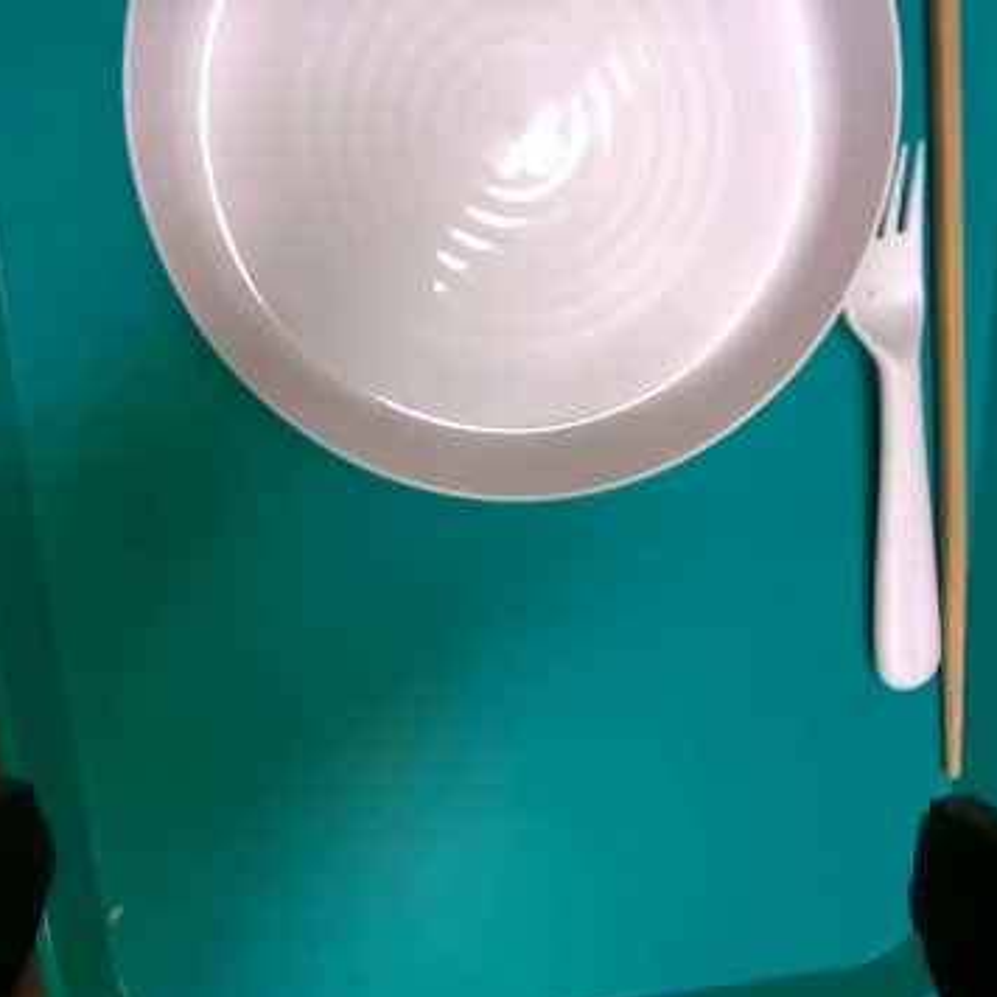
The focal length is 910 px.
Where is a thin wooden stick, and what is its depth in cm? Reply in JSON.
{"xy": [950, 289], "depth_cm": 25.5}
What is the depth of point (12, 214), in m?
0.226
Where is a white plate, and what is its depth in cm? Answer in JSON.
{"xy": [516, 205], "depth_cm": 23.6}
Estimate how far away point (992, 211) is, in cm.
25.4
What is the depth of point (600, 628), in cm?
27.2
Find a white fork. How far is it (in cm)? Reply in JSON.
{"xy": [883, 303], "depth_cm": 25.1}
